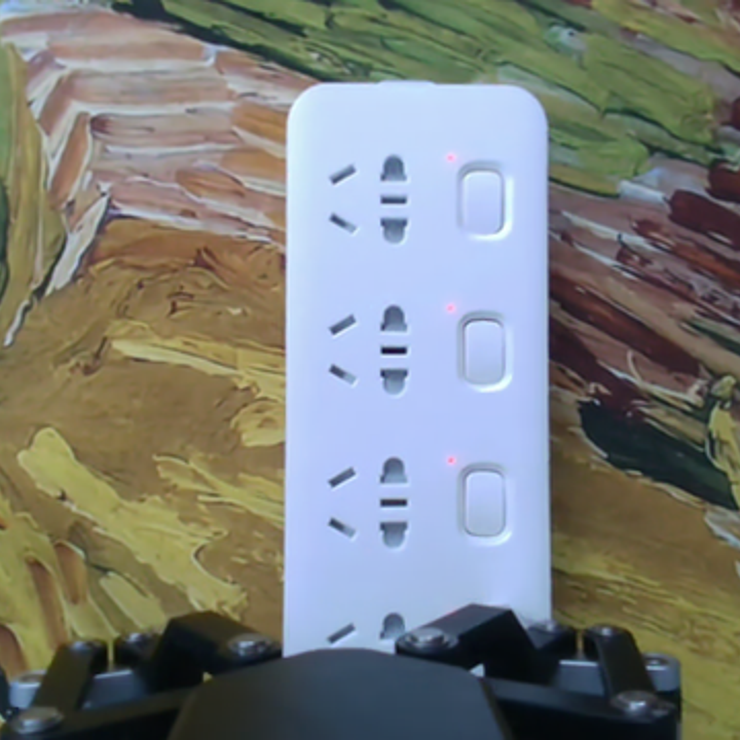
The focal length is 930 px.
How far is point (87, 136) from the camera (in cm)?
28.3
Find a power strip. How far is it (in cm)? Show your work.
Position in the image: (418, 155)
Endpoints: (288, 367), (547, 367)
Apparent size = 547 - 288 = 259 px
Physical size: about 7.2 cm
Depth = focal length * physical size / apparent size = 930 * 7.2 / 259 = 25.9 cm
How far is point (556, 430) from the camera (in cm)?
28.5
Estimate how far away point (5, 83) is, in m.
0.283
